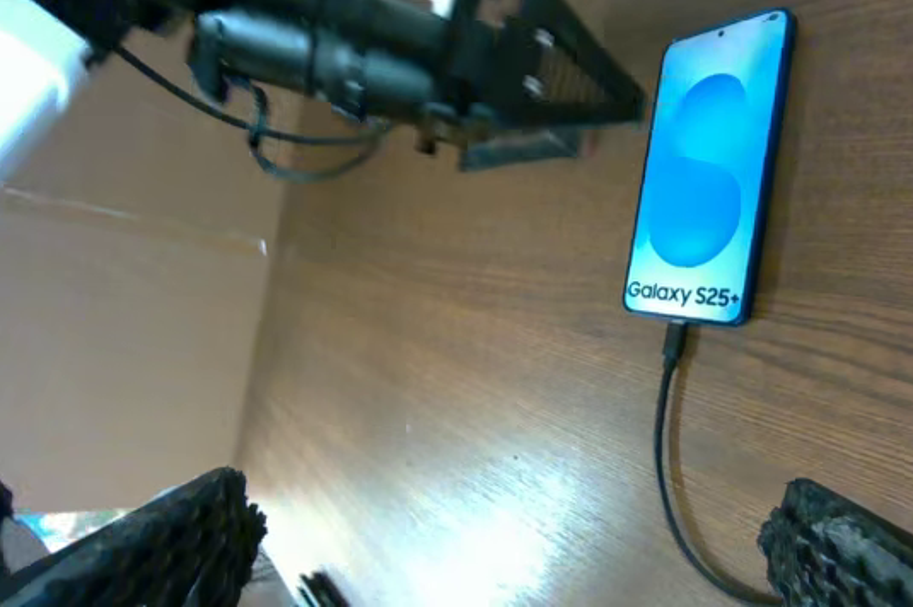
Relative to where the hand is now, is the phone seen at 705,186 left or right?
right
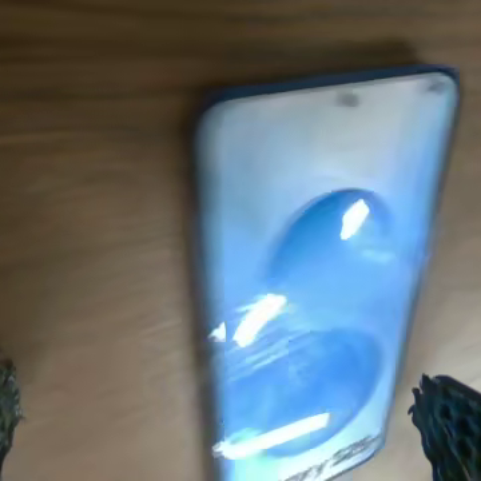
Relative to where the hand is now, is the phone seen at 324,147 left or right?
right
